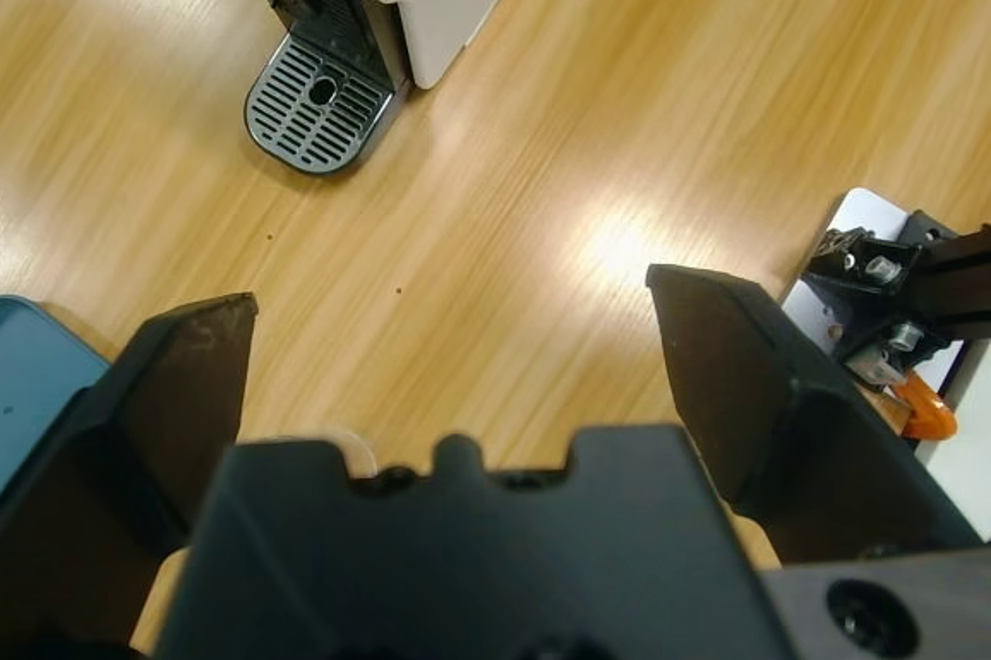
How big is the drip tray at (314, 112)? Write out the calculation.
Real size ≈ 8.4 cm
Edge pixels: (257, 79), (367, 143)
Size in pixels = sqrt((367 - 257)^2 + (143 - 79)^2) = 127 px
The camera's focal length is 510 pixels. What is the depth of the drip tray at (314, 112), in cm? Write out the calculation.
Distance = focal length * real size / size in pixels = 510 * 8.4 / 127 = 33.7 cm
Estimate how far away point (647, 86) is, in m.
0.344
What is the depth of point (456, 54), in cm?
35.1
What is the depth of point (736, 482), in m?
0.087
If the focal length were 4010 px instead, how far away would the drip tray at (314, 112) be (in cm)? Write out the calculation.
Distance = focal length * real size / size in pixels = 4010 * 8.4 / 127 = 265.2 cm
